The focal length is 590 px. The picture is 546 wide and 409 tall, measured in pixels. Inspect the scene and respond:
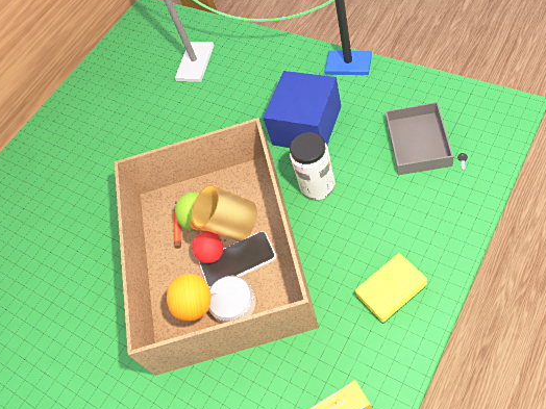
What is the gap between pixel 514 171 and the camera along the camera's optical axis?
111.8 centimetres

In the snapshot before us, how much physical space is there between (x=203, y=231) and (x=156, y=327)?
0.20 m

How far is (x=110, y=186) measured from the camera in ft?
4.27

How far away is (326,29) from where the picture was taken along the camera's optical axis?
229.7 centimetres

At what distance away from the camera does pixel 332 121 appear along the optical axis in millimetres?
1243

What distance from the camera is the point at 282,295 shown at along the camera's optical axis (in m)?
1.08

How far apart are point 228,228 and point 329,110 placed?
13.72 inches

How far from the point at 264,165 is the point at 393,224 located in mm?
300

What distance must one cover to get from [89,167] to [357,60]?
0.66 meters

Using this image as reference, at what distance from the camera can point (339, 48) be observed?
1.38 meters

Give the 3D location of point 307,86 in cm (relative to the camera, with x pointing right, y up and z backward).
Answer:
(7.2, 24.2, -120.6)

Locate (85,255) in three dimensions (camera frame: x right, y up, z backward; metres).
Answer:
(-0.383, -0.104, -1.221)

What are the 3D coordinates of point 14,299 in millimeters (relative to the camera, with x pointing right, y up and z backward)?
(-519, -190, -1202)

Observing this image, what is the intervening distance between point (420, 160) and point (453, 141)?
8.2 cm

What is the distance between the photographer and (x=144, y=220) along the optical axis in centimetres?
123.3

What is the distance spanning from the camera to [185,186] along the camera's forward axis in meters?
1.25

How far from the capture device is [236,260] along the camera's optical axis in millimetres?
1130
